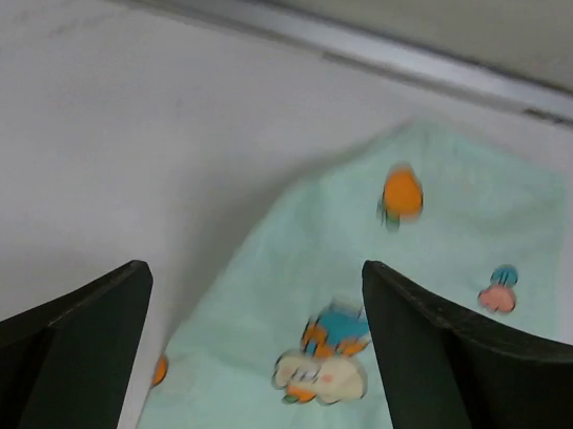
Say the depth of the mat at (335, 270). [millimeters] A rough figure will do. Just the number.
Answer:
327
Give the depth of the surface at (327, 409) relative to the camera. [millimeters] A rough figure will do. Just the number.
Answer:
323
Estimate depth: the surface at (376, 26). [millimeters] A rough figure will do. Just the number.
Answer:
329
what is distance of the metal strip at (372, 44) to the camera
[millimeters] A rough figure will do. Just the number.
Answer:
335
how far is it the mat at (335, 270) to the surface at (94, 171)
[millimeters] A rough figure will do. Just the number.
Answer:
197
Does the surface at (531, 260) or the surface at (94, 171) sit farther from the camera?
Answer:
surface at (531, 260)
Estimate the camera's range to the surface at (365, 388). [millimeters] A rough figure will do. Just the number.
Answer:
329
